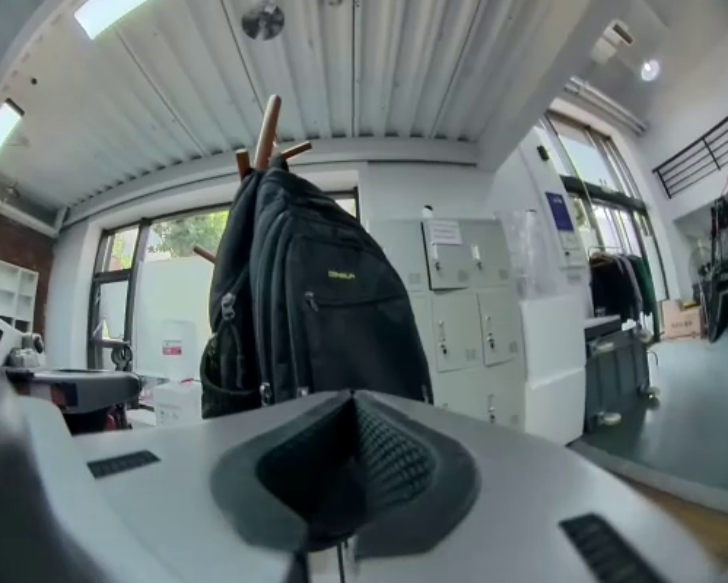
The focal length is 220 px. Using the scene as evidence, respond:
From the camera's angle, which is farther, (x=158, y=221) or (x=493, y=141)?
(x=158, y=221)

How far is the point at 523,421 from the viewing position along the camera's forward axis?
3.688 ft

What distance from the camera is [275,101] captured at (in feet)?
1.214

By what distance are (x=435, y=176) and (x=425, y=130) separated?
1.485 feet

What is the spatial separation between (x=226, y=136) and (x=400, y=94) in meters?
1.558

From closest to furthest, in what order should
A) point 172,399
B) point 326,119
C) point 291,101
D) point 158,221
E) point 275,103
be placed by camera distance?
point 275,103, point 172,399, point 291,101, point 326,119, point 158,221

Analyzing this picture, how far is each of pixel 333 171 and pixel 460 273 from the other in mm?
1420

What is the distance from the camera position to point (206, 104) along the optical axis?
3.810 ft

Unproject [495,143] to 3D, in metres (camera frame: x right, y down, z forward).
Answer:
(1.221, -1.344, 1.624)

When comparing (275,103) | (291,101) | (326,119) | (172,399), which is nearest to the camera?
(275,103)

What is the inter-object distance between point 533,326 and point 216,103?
9.114ft

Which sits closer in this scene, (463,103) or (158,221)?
(463,103)

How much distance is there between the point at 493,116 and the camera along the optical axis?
1.506 metres

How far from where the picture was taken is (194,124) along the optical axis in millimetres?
1309

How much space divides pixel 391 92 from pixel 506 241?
1436 mm

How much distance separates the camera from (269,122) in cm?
35.8

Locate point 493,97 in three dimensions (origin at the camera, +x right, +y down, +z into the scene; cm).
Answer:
(112.4, -163.8, 133.7)

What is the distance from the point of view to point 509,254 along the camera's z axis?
1356 mm

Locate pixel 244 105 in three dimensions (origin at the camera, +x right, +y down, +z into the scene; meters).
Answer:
(-0.940, -1.459, 1.279)

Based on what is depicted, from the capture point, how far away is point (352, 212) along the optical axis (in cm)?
209.2

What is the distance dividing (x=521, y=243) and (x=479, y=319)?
0.750m

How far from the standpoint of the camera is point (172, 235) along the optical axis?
78.22 inches

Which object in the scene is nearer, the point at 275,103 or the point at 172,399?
the point at 275,103
